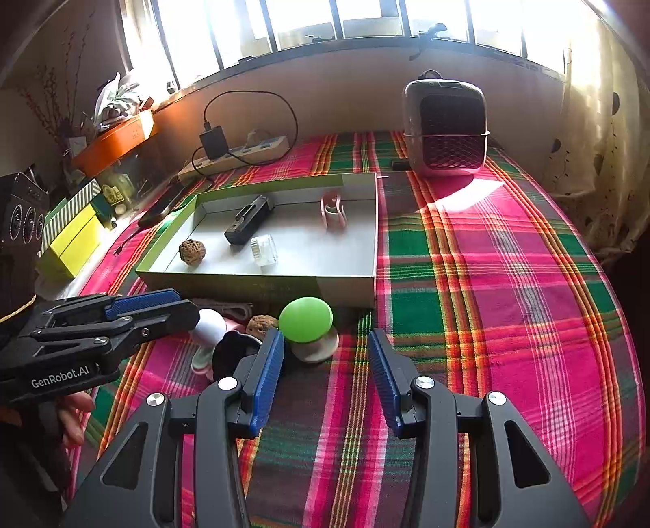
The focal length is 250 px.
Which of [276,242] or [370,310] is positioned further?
[276,242]

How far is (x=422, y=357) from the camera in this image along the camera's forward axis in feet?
0.48

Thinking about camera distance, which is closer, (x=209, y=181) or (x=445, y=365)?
(x=445, y=365)

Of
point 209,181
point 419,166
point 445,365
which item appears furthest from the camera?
point 209,181

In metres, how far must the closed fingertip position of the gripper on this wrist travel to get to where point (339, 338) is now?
0.04

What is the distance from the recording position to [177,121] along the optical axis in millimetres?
490

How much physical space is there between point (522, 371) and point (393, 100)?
518 millimetres

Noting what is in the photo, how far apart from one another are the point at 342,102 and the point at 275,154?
19.0 cm

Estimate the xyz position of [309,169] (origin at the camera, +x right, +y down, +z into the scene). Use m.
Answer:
(-0.022, -0.161, 0.369)

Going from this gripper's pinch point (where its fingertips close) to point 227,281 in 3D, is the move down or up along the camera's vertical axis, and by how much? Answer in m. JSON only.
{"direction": "up", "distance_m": 0.030}

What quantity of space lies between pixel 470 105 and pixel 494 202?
12.4 cm

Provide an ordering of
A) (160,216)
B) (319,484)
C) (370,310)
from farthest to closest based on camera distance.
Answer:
(160,216), (370,310), (319,484)

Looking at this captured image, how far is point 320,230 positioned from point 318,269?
0.174 ft

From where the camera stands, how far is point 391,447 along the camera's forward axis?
0.368ft

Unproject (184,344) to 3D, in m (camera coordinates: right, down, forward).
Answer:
(-0.119, 0.062, 0.185)

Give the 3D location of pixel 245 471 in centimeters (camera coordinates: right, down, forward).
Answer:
(-4.8, 12.2, 11.2)

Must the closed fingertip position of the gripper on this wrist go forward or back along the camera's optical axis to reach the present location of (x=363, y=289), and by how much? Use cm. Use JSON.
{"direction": "forward", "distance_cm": 3.5}

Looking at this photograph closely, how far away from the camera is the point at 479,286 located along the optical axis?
0.566 ft

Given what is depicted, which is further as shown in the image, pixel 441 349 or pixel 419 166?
pixel 419 166

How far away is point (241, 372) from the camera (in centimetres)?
8.5

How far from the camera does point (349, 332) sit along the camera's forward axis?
0.557ft

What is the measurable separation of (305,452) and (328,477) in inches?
0.82

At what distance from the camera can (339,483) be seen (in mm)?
102

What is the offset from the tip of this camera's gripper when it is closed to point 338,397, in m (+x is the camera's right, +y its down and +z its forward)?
(0.008, 0.041, 0.011)

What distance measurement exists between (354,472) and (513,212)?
0.988 ft

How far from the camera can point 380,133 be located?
45.8cm

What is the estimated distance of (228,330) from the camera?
161mm
